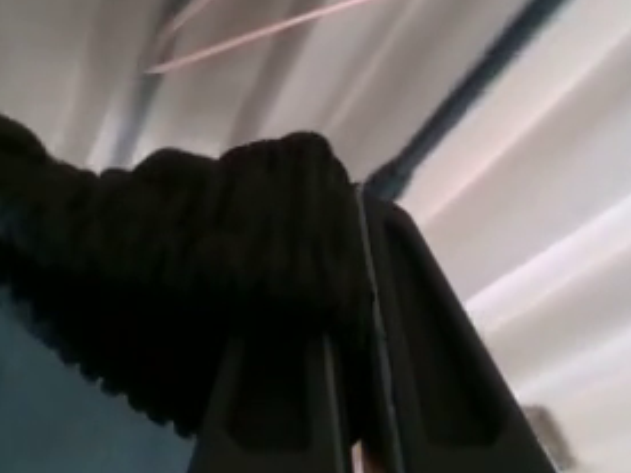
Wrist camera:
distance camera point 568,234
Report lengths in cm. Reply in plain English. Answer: The z-distance from the camera to point 568,234 is 91.6 cm.
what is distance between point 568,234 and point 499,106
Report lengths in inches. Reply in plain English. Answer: distance from point 568,234 to point 499,106 is roughly 7.0 in
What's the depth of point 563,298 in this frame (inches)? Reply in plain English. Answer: Measured from the camera, point 563,298 is 41.7 in away.
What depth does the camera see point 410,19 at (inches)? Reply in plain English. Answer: Point 410,19 lies at roughly 34.8 in from the camera.
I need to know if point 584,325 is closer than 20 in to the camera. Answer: No.
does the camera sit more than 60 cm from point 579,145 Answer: Yes.
